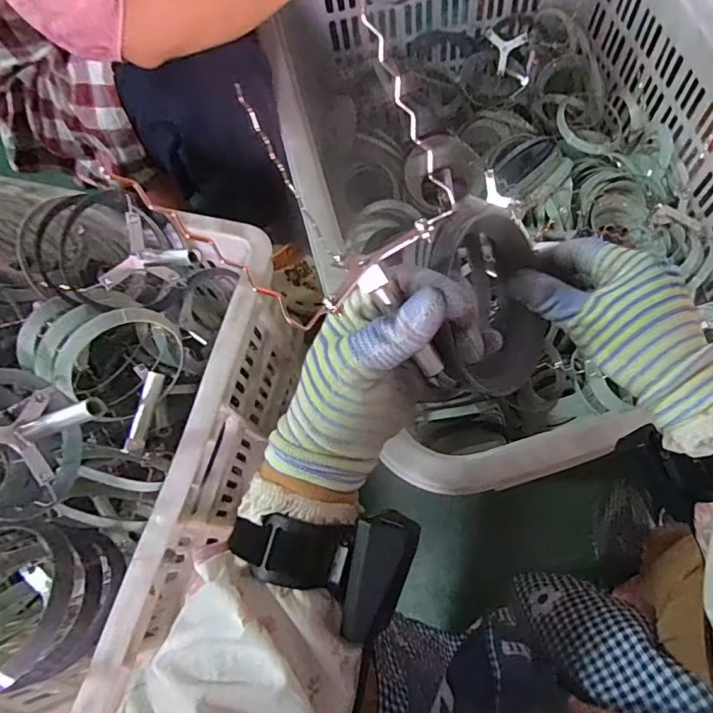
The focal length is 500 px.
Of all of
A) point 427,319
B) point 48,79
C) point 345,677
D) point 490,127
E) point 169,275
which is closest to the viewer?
point 427,319

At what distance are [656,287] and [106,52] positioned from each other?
1.656 ft

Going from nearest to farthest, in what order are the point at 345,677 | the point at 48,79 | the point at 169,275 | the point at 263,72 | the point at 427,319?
1. the point at 427,319
2. the point at 345,677
3. the point at 169,275
4. the point at 263,72
5. the point at 48,79

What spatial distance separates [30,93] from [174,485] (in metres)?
0.555

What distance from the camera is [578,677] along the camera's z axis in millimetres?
396

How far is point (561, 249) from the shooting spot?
13.11 inches

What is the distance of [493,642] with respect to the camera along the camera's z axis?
15.35 inches

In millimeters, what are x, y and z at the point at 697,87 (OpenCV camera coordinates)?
(476, -372, 637)

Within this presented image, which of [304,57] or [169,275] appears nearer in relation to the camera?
[169,275]

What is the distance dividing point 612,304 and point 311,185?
34.9 centimetres

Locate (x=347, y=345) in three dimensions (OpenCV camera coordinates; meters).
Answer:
(-0.002, -0.005, 0.261)

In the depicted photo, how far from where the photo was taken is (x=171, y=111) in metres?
0.561

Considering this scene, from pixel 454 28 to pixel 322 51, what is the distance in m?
0.234

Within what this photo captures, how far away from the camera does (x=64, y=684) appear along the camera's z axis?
0.481 m

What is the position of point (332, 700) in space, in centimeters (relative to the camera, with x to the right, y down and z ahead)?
(-1.1, 18.9, 27.1)

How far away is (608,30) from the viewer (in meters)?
0.789

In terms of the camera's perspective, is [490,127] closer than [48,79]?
No

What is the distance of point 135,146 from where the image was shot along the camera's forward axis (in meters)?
0.667

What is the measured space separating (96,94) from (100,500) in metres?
0.454

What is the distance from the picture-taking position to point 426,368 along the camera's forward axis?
286mm

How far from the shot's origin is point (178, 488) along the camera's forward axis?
0.436 metres

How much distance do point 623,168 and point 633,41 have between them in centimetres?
22.4

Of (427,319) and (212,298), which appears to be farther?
(212,298)
